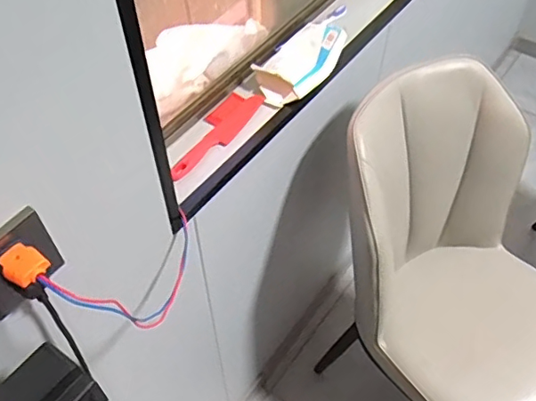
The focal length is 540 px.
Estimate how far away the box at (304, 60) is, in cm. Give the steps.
Opposite edges: (262, 93), (346, 32)
Actual size ≈ 17.3 cm
Apparent size = √((346 - 262)² + (93 - 32)²) = 104 px
Distance from the camera = focal length × actual size / apparent size = 540 × 17.3 / 104 = 89.8 cm
